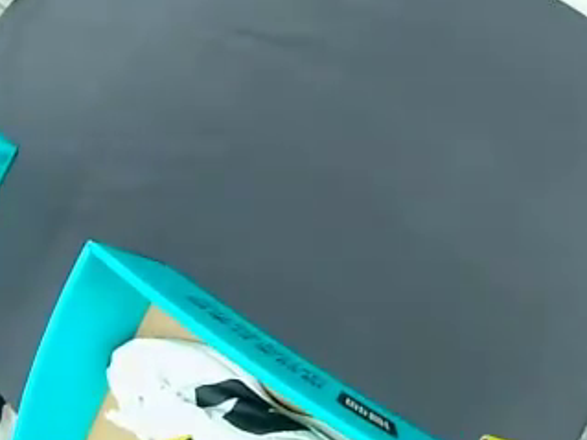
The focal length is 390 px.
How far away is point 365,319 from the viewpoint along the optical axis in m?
0.369

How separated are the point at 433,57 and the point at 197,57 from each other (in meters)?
0.314

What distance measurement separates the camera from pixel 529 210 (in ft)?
1.206

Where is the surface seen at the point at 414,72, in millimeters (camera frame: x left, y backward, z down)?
(-142, -440, -187)

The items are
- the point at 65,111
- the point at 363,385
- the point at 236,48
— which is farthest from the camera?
the point at 65,111

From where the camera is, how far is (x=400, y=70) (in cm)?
44.4

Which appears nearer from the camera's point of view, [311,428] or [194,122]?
[311,428]

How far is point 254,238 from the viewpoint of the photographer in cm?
41.5

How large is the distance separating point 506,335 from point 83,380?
450 mm

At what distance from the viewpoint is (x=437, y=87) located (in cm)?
42.9

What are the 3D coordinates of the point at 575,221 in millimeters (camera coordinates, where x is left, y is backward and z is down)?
(-311, -354, -13)

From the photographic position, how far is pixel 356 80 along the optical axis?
45.0 centimetres

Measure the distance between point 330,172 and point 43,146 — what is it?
474 mm

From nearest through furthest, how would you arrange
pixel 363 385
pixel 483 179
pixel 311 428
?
pixel 311 428 < pixel 363 385 < pixel 483 179

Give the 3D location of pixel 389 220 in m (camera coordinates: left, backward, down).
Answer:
(-0.098, -0.393, -0.001)

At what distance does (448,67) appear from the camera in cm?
43.6

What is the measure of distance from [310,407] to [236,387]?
0.116m

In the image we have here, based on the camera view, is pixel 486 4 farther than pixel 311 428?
Yes

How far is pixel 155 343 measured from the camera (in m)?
0.355

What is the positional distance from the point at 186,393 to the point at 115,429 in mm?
175

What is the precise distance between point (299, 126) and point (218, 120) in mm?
103

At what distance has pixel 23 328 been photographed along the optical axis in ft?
1.499

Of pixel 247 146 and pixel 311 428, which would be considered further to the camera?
pixel 247 146
